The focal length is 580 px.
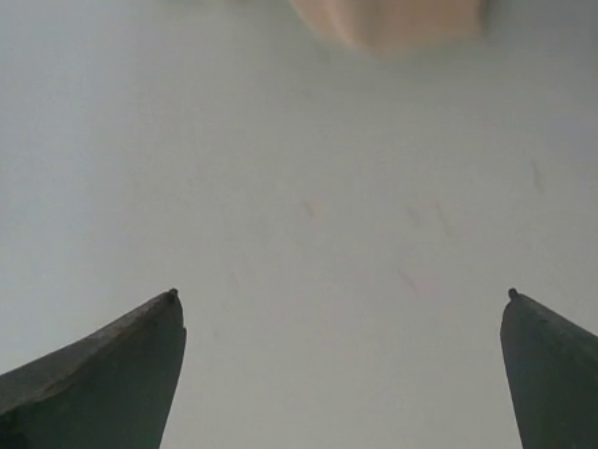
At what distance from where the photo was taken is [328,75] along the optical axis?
269 mm

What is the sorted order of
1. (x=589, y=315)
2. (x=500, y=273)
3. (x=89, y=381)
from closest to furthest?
(x=89, y=381), (x=589, y=315), (x=500, y=273)

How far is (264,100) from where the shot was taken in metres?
0.292

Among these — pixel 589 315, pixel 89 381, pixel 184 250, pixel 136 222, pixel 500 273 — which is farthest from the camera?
pixel 136 222

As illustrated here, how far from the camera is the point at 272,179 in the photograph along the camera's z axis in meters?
0.286

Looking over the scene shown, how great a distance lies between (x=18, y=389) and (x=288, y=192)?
0.198 metres

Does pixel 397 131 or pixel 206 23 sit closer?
pixel 397 131

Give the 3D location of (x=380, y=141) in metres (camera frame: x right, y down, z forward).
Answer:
(0.036, -0.035, 0.250)

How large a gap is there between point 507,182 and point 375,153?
6.0cm

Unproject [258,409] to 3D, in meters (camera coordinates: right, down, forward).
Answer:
(-0.019, 0.090, 0.282)

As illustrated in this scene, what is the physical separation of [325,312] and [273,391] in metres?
0.049

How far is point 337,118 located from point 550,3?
3.90 inches

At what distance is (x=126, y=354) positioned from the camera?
112 mm

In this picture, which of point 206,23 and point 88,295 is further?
point 88,295

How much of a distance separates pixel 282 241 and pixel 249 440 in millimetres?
99

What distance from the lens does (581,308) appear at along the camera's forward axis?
196 mm

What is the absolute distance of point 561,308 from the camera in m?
0.200

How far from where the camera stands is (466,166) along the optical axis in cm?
22.5

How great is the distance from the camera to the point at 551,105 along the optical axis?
207mm

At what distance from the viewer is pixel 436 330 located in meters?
0.229

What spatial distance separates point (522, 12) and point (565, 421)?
16.7cm

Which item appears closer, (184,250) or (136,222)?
(184,250)

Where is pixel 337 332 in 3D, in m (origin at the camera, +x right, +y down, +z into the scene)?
(0.018, 0.048, 0.257)
